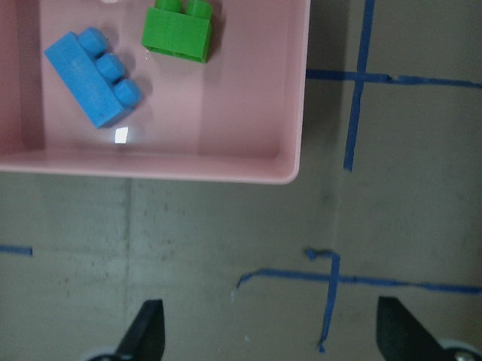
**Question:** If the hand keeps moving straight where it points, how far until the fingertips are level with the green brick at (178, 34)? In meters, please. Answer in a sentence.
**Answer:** Along the tool axis, the green brick at (178, 34) sits beyond the tool tip by 0.21 meters.

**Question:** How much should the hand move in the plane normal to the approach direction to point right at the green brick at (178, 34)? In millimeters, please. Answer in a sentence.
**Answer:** To line the gripper up with the green brick at (178, 34) in its own frame, it should move 77 millimeters left and 182 millimeters up.

